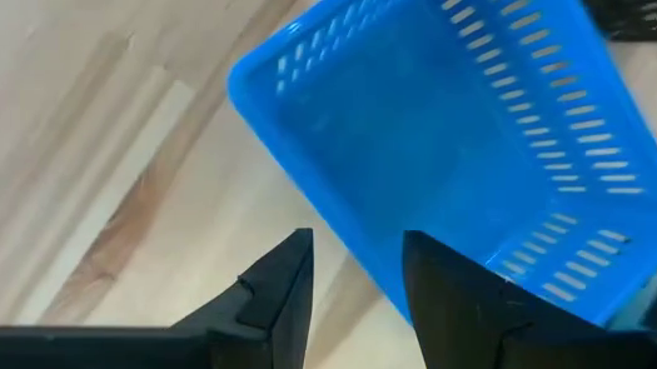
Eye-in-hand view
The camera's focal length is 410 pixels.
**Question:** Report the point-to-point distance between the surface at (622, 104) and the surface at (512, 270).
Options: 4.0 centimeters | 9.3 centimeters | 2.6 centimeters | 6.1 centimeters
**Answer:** 9.3 centimeters

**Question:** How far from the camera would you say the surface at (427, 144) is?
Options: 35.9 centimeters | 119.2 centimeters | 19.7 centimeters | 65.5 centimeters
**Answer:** 19.7 centimeters

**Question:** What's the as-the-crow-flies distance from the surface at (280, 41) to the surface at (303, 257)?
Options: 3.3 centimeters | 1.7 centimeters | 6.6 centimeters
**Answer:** 6.6 centimeters

